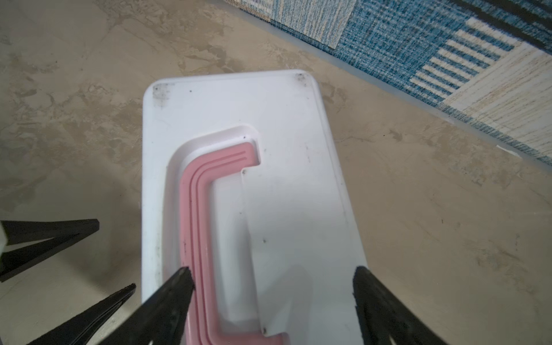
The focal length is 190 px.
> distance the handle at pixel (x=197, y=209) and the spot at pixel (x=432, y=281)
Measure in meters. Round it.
0.31 m
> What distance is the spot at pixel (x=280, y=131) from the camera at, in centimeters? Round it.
14 cm
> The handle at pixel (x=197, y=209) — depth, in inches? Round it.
5 in
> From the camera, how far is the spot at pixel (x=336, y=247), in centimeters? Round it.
13 cm
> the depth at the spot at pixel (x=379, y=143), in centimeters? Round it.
30 cm
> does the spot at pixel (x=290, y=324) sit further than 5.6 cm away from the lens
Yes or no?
yes
